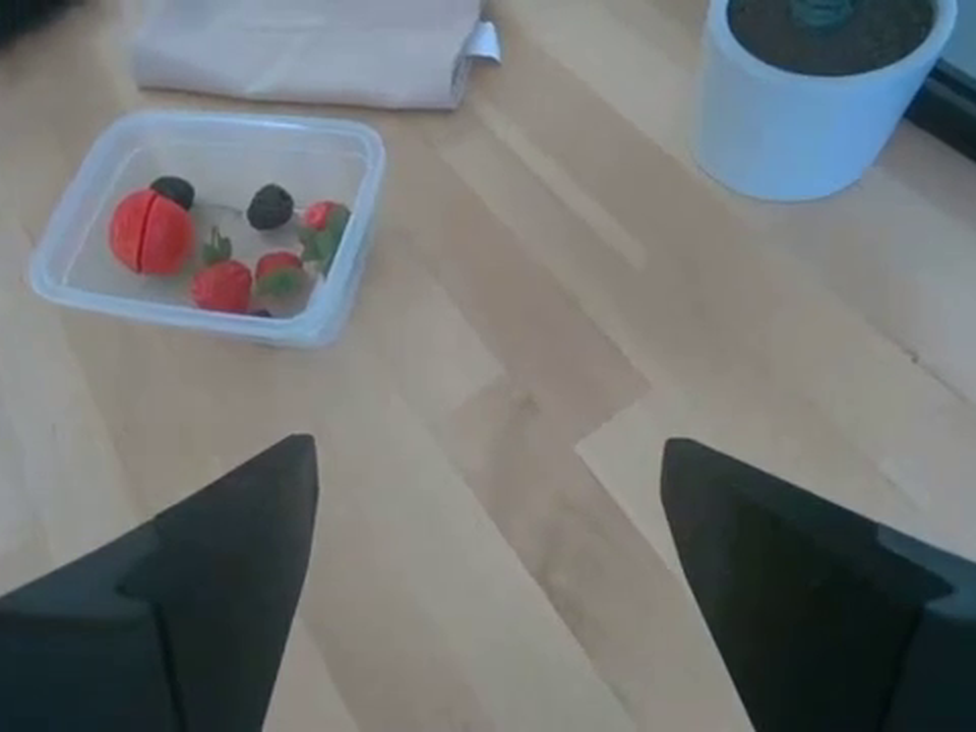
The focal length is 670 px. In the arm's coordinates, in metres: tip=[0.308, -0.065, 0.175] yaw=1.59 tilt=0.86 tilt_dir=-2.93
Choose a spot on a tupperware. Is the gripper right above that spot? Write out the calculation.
Tupperware: at (216, 228)
Where the gripper would land: (573, 621)
Offset right in the picture ≈ -0.170 m
Offset up in the picture ≈ 0.199 m
Picture right, in the arm's axes = (cos(yaw), sin(yaw)) = (cos(1.59), sin(1.59)) = (-0.019, 1.000)
Picture up, in the arm's axes = (-sin(yaw), cos(yaw)) = (-1.000, -0.019)
Move = offset right × picture right + offset up × picture up = -0.170 × (-0.019, 1.000) + 0.199 × (-1.000, -0.019) = (-0.196, -0.174) m
New position = tip + move = (0.308, -0.065) + (-0.196, -0.174) = (0.112, -0.239) m
Length of the move = √((-0.196)² + (-0.174)²) = 0.262 m
Lined up (within 0.02 m)? 0.262 ≥ 0.02, so no
